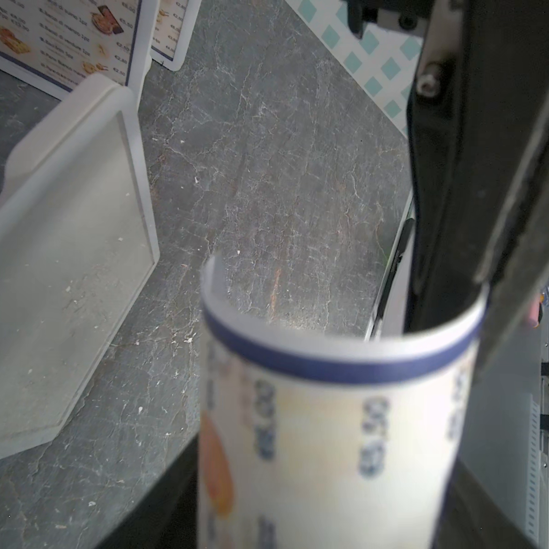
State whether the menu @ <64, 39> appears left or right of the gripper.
I'd say left.
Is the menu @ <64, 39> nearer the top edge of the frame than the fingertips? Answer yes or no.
Yes.
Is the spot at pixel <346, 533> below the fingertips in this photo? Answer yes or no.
Yes.
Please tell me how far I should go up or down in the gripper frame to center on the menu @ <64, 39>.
13.4 cm up.
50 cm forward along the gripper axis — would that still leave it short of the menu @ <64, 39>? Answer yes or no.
No.
